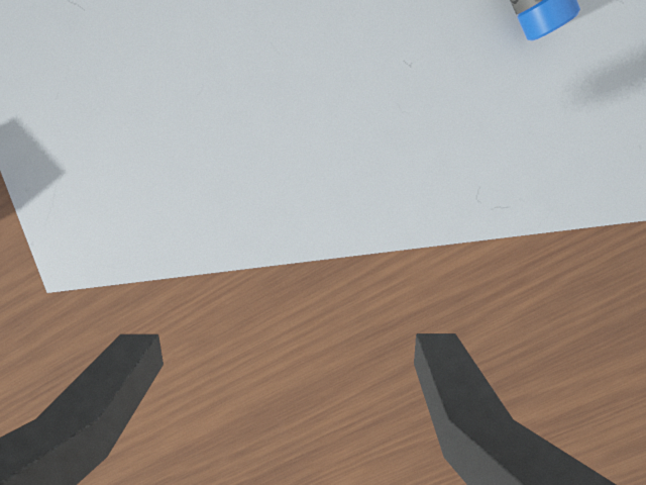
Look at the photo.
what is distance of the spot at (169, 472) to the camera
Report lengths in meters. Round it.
0.23
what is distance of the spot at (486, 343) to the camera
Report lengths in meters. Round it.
0.20
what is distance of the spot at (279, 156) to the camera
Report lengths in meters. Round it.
0.17
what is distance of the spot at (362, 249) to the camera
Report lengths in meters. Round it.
0.18
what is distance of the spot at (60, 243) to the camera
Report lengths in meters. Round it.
0.18
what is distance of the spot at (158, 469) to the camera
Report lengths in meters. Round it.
0.22
